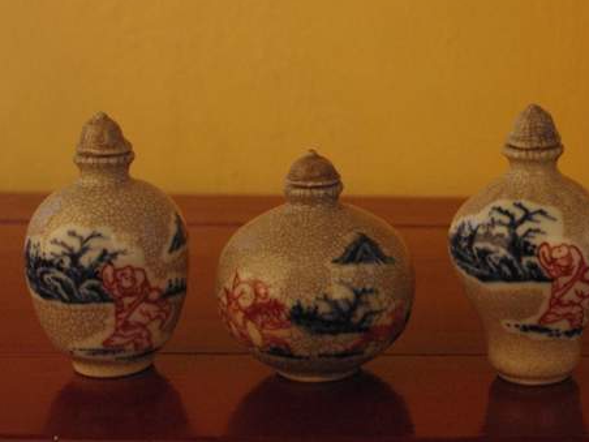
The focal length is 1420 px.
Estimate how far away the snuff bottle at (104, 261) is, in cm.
41.3
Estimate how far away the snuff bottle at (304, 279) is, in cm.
40.8
